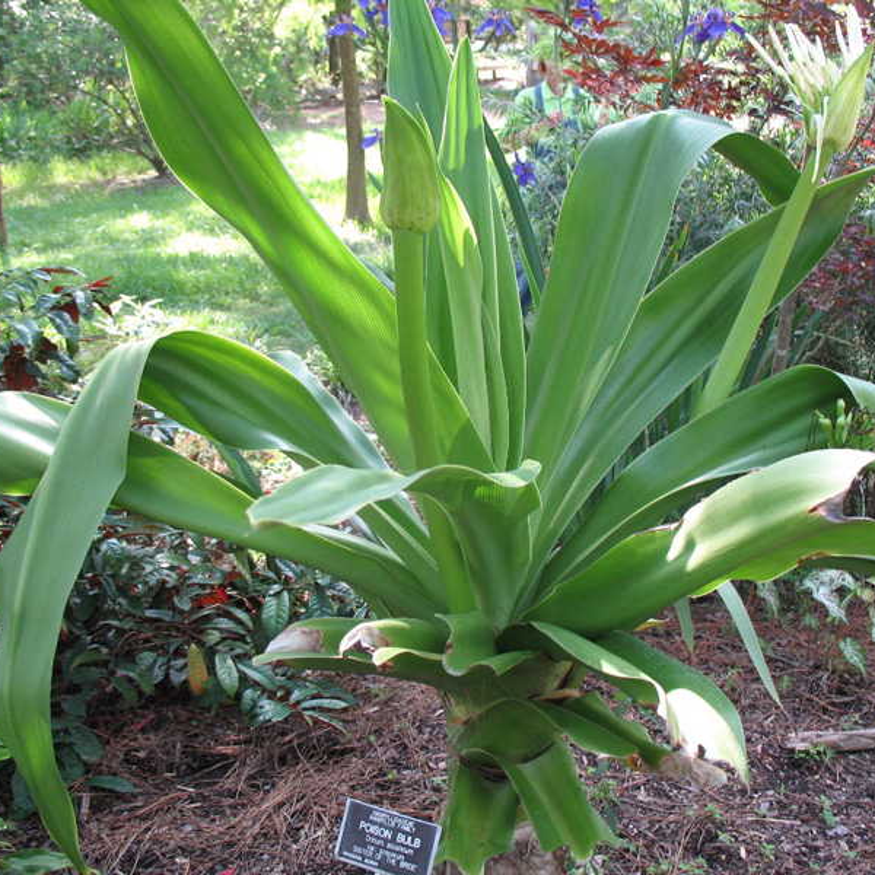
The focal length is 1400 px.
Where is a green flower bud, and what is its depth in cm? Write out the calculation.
Position in the image: (409, 172)
Edges: (400, 104), (416, 232)
Span in pixels = sqrt((416 - 400)^2 + (232 - 104)^2) = 129 px
Real span: about 12.6 cm
Distance = focal length * real span / span in pixels = 1400 * 12.6 / 129 = 136.7 cm
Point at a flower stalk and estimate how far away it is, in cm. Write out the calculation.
Position in the image: (410, 295)
Edges: (393, 102), (454, 610)
Span in pixels = sqrt((454 - 393)^2 + (610 - 102)^2) = 512 px
Real span: about 52.5 cm
Distance = focal length * real span / span in pixels = 1400 * 52.5 / 512 = 143.6 cm
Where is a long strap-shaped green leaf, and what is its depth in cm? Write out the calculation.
Position in the image: (726, 543)
Edges: (528, 619), (872, 458)
Span in pixels = sqrt((872 - 528)^2 + (619 - 458)^2) = 380 px
Real span: about 40.0 cm
Distance = focal length * real span / span in pixels = 1400 * 40.0 / 380 = 147.4 cm
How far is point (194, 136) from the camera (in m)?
1.613
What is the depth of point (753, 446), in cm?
178.4
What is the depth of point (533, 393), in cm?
197.6
